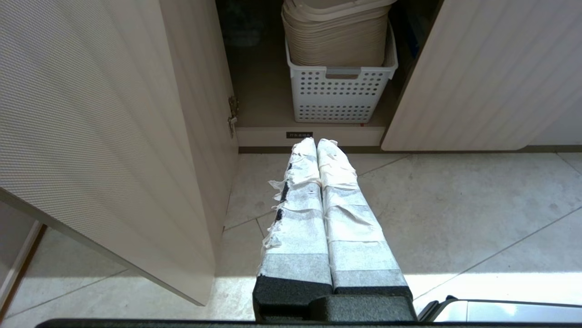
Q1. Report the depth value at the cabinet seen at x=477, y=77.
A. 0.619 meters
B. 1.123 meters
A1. A

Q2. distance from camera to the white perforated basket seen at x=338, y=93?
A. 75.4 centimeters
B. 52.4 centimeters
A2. A

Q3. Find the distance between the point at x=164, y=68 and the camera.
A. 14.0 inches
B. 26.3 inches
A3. A

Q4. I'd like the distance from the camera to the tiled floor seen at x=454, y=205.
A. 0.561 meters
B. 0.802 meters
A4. B

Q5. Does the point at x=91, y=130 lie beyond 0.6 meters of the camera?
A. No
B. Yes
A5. A

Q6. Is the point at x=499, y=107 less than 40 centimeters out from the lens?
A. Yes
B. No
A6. B

